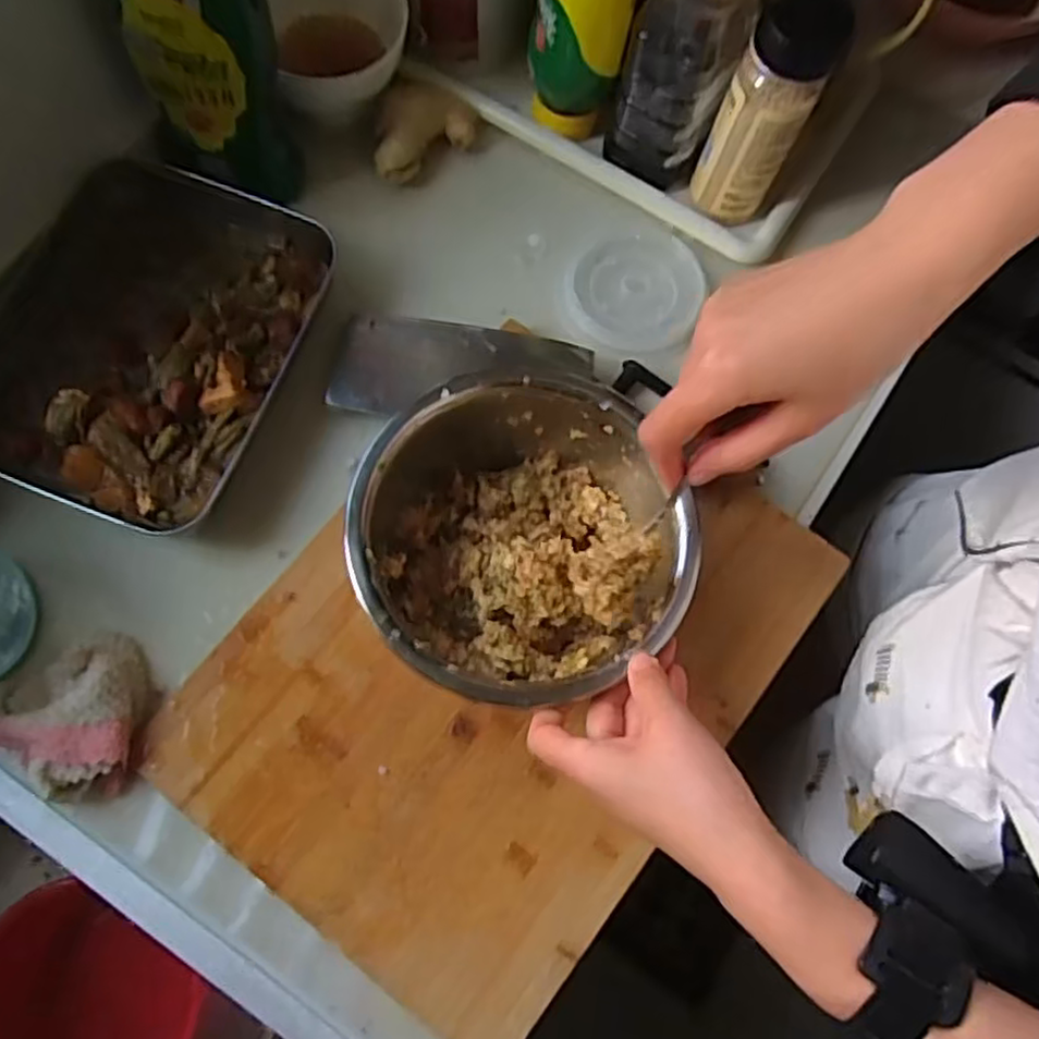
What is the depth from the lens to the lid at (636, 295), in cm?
57.7
